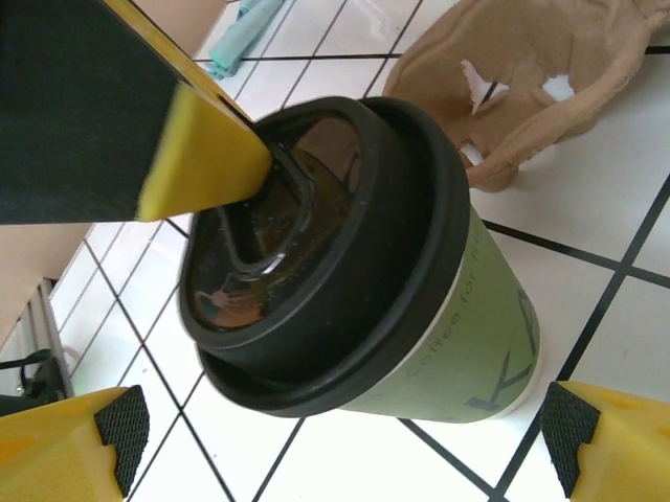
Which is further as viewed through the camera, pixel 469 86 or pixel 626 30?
pixel 469 86

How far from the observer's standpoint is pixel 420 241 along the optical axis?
0.283 ft

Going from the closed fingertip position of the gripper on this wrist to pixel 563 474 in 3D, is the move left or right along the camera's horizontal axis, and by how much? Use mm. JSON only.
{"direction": "right", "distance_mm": 46}

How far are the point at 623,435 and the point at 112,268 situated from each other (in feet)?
1.695

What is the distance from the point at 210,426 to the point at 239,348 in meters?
0.214

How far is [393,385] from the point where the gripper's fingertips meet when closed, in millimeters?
13

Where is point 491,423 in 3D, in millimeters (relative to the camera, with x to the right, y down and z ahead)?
(63, 68, 166)

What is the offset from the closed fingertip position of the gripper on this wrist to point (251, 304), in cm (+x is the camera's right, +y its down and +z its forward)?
(-2.1, -2.3, 0.3)

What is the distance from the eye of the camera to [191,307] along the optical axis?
108mm

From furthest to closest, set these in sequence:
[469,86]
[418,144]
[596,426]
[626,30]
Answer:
[469,86]
[626,30]
[418,144]
[596,426]

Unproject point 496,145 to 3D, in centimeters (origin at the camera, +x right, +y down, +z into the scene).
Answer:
(8.3, -5.6, 21.2)

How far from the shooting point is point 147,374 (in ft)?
1.128

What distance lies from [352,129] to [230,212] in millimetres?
43

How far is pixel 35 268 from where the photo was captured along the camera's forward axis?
0.626m

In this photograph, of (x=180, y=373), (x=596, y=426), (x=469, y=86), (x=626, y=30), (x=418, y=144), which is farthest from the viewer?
(x=180, y=373)

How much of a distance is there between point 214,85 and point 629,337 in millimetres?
167

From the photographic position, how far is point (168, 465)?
0.282m

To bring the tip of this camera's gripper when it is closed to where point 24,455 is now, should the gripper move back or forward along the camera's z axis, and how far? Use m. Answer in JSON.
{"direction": "back", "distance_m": 0.030}

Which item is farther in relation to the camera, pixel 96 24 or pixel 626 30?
pixel 626 30

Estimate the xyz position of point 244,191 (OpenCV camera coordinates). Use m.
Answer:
(-0.026, -0.018, 0.117)

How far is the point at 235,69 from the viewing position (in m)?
0.474

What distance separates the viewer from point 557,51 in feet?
0.648

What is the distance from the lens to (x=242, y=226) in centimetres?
11.4

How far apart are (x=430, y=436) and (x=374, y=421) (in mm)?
30

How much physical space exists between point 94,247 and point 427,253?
1.897 feet

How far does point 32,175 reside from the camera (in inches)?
3.39

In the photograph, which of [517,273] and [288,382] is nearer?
[288,382]
